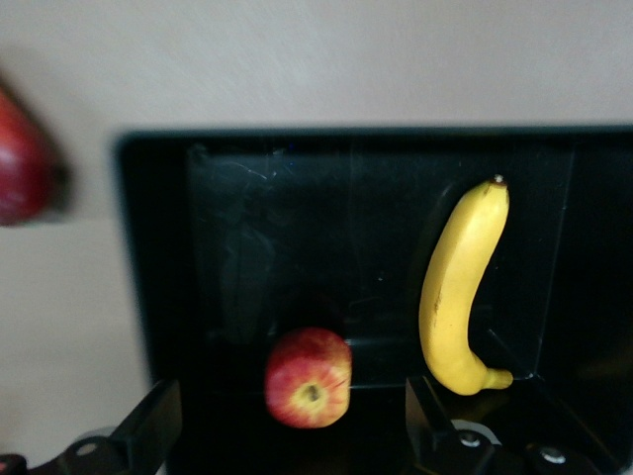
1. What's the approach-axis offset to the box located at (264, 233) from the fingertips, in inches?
5.7 inches
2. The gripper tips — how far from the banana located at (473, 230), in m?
0.180 meters
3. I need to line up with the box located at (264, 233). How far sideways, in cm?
left: 3.3 centimeters
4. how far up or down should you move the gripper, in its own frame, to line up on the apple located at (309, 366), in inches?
down: 1.4 inches
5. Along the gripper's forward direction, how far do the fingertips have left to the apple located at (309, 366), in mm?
104 millimeters
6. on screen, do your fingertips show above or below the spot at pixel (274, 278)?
below
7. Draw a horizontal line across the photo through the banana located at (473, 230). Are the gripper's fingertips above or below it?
below
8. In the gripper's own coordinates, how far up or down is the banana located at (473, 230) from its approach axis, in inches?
up: 2.4 inches
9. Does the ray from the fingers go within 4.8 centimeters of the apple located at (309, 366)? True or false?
true
